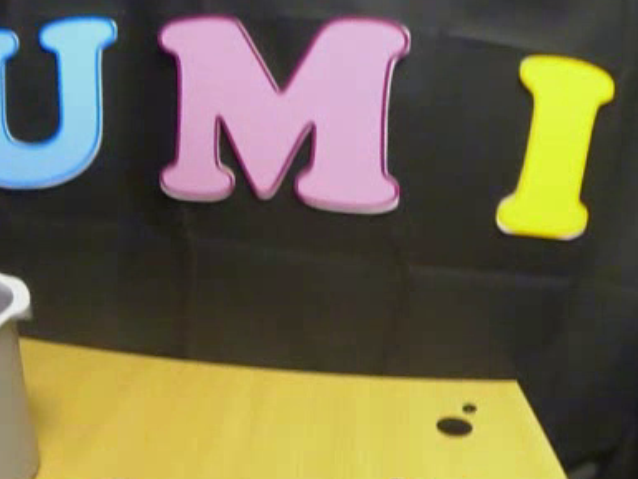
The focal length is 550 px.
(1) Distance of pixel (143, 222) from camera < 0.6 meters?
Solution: no
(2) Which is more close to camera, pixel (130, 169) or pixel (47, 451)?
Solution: Pixel (47, 451) is in front.
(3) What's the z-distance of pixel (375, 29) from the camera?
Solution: The depth is 0.682 meters.
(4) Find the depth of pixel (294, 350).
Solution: Close to 0.850 meters.
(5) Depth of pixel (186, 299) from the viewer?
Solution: Depth: 0.819 meters.
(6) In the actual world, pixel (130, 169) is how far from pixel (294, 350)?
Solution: I get 0.418 meters.
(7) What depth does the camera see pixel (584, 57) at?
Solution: The camera is 0.705 meters from pixel (584, 57).
